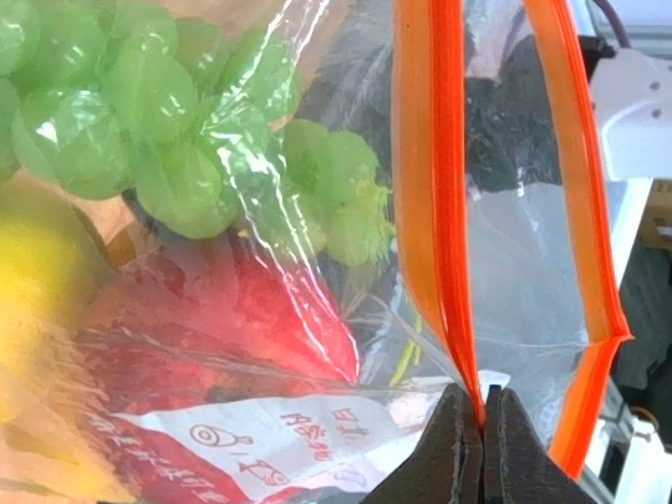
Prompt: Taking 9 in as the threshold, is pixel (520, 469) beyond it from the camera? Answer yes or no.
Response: No

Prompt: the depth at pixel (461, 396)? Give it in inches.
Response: About 5.2 in

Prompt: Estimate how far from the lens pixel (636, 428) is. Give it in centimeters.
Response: About 105.4 cm

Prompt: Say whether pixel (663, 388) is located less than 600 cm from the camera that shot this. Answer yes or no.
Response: Yes

